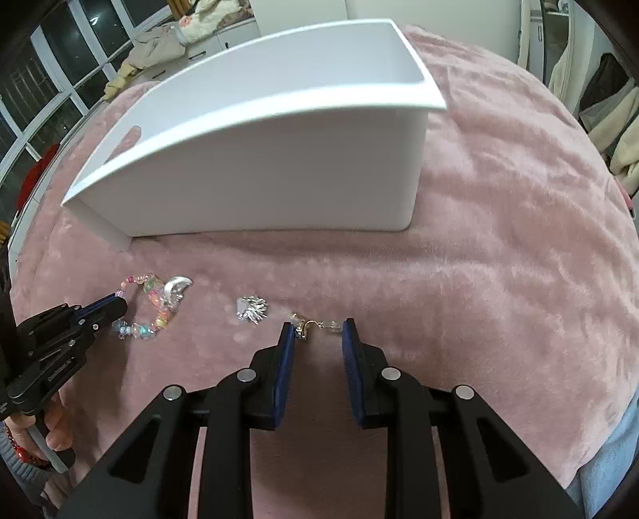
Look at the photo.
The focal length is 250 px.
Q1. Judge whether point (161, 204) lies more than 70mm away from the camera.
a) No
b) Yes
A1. b

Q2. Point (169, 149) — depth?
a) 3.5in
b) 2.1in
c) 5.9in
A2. a

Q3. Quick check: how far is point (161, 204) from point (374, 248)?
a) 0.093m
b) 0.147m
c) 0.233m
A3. b

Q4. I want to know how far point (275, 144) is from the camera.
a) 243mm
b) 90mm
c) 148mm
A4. b

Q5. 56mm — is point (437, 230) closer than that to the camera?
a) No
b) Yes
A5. a

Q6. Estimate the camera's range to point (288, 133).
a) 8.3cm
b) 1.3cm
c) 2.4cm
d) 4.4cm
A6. a

